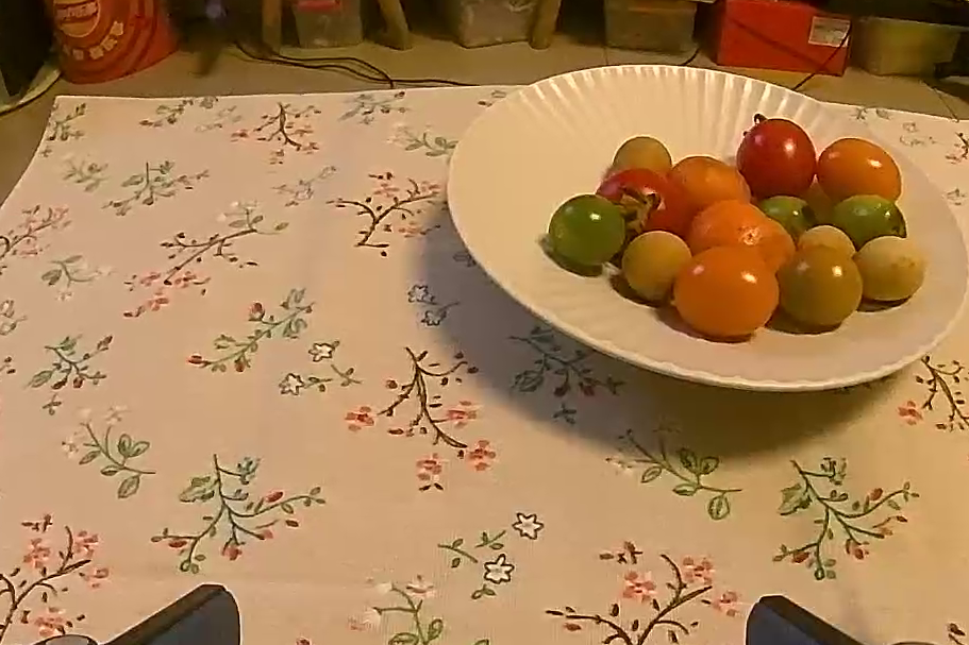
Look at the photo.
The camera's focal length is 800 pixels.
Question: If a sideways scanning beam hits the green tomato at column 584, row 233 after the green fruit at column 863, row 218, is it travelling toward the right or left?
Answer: left

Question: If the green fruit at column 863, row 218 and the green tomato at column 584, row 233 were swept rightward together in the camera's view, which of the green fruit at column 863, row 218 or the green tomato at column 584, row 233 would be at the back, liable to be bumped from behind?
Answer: the green tomato

